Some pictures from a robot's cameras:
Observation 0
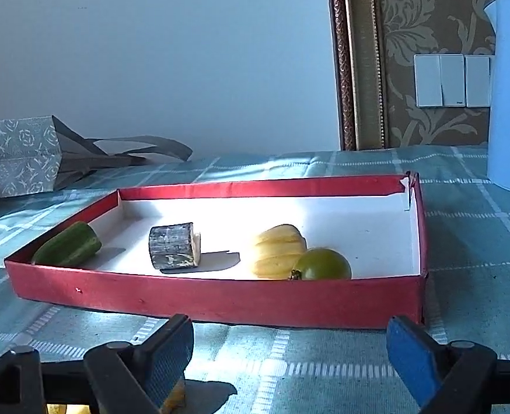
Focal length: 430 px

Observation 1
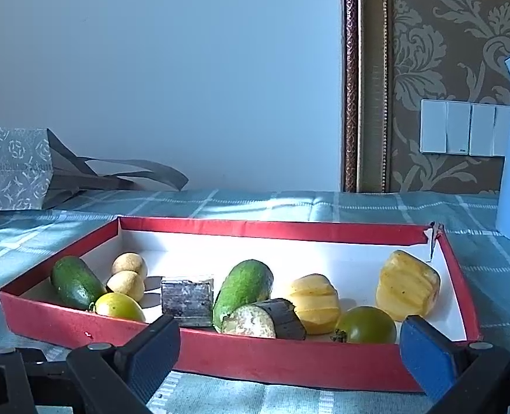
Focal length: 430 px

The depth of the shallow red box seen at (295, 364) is twenty-two centimetres.
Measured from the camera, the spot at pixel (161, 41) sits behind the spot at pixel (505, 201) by thirty-two centimetres.
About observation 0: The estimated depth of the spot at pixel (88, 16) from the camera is eighty-two centimetres.
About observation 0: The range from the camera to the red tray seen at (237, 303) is twenty-five centimetres.
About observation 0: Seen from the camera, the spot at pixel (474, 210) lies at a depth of thirty-eight centimetres.
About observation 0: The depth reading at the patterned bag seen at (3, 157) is sixty-two centimetres.
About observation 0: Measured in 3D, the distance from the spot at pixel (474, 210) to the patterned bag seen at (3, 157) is sixty-seven centimetres.
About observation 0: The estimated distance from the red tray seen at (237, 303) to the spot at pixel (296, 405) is eight centimetres.
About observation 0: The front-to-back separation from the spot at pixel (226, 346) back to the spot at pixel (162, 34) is fifty-five centimetres.
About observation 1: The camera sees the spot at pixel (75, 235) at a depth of forty-nine centimetres.
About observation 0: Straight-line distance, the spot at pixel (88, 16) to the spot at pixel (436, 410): ninety-six centimetres.
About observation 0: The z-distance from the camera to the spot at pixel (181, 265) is thirty-three centimetres.
